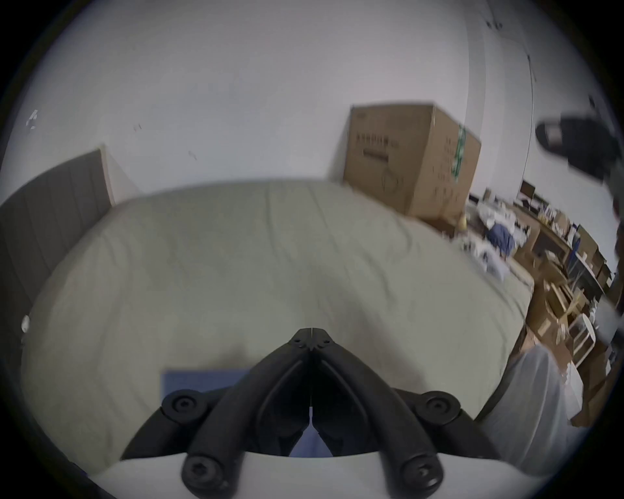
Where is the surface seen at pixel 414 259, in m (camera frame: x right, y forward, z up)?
(0.272, 0.443, -0.025)

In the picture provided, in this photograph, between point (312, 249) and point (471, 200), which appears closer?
point (312, 249)

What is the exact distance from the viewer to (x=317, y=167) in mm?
1081

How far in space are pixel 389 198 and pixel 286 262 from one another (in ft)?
2.140

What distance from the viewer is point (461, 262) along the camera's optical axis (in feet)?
1.536

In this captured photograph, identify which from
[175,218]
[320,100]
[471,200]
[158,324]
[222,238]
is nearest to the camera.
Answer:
[158,324]

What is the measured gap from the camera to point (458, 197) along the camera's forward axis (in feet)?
2.540

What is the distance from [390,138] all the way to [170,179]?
1170mm

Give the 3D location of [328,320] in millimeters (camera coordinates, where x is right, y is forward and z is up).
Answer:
(25, 275, -110)

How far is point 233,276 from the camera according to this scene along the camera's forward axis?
0.327 metres

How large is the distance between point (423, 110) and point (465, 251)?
564mm

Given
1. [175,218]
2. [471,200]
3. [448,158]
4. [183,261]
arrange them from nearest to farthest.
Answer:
[183,261]
[175,218]
[448,158]
[471,200]

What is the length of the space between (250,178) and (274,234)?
0.683 m

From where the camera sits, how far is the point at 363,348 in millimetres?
240

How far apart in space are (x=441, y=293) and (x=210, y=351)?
1.493 ft

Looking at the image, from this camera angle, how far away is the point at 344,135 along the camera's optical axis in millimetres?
1009

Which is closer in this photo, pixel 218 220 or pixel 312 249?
pixel 312 249

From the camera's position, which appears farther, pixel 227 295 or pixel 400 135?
pixel 400 135

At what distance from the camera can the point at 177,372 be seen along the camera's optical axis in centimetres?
16.4

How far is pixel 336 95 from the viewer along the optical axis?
2.739 ft

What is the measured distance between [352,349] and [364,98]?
1.312 m

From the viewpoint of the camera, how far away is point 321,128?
0.943m

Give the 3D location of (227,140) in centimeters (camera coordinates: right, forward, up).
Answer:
(-45.5, 80.6, 58.6)
